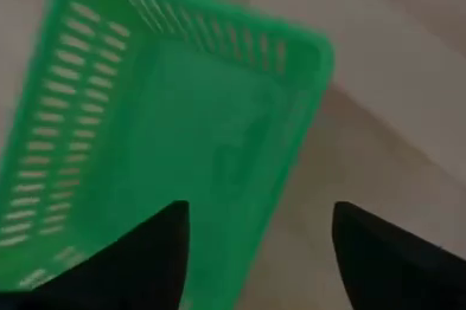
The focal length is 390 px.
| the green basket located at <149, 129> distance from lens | 20.8 centimetres |
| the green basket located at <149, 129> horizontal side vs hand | left |
